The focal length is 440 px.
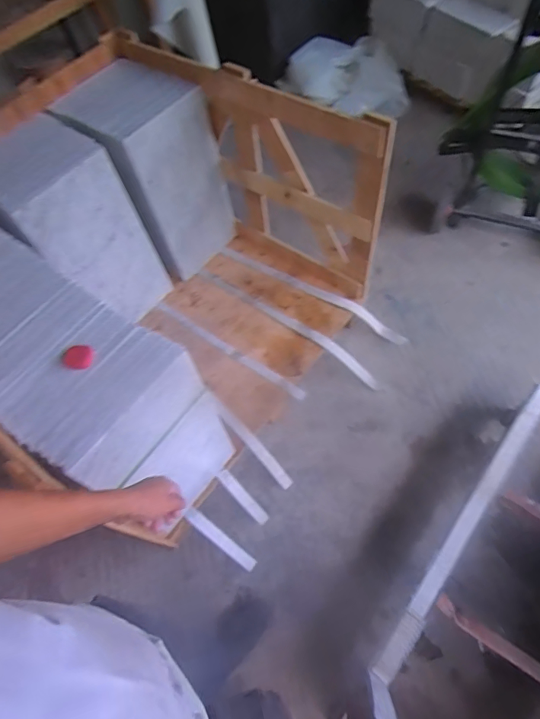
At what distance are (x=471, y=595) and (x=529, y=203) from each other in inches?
56.95

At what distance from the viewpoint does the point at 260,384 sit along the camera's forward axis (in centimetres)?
158.1

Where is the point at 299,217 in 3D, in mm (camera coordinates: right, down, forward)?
(102, -500, 1544)

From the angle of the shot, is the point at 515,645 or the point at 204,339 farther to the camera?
the point at 204,339

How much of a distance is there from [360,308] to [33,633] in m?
1.525

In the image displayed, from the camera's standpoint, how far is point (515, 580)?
118.4 centimetres

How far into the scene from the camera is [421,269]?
5.840 ft

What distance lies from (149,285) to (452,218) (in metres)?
1.263

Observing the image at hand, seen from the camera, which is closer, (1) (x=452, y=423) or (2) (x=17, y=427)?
(2) (x=17, y=427)

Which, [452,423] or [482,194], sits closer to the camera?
[452,423]

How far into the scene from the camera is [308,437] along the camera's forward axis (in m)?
1.525

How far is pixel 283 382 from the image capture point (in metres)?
1.573

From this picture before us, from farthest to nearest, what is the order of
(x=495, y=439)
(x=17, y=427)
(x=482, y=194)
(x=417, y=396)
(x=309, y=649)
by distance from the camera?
(x=482, y=194)
(x=417, y=396)
(x=495, y=439)
(x=309, y=649)
(x=17, y=427)

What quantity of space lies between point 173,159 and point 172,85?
0.687ft

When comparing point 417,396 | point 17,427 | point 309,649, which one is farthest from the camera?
point 417,396

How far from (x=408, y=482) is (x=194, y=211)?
121.4 cm

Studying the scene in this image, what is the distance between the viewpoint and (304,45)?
2241mm

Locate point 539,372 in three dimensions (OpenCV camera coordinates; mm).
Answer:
(959, 45, 1585)

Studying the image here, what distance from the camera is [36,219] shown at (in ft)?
4.071

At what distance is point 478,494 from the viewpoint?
121.0cm

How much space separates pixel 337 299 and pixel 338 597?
99.5 cm

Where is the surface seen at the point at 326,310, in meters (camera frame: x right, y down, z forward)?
(0.207, -0.181, 1.633)

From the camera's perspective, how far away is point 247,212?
1718 mm
